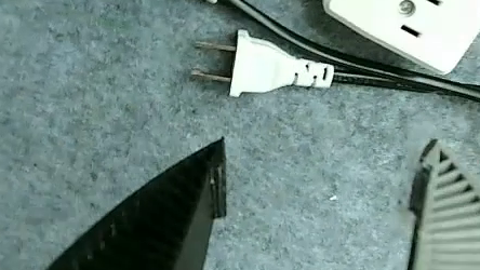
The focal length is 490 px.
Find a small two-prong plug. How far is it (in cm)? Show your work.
Pixel: (263, 69)
Edge pixels: (252, 92), (271, 43)
Size in pixels = √((271 - 252)² + (92 - 43)²) = 53 px
Real size ≈ 2.0 cm
Distance = focal length · real size / size in pixels = 490 · 2.0 / 53 = 18.5 cm
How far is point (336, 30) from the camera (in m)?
0.187
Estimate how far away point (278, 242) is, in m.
0.227
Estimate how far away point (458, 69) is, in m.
0.192
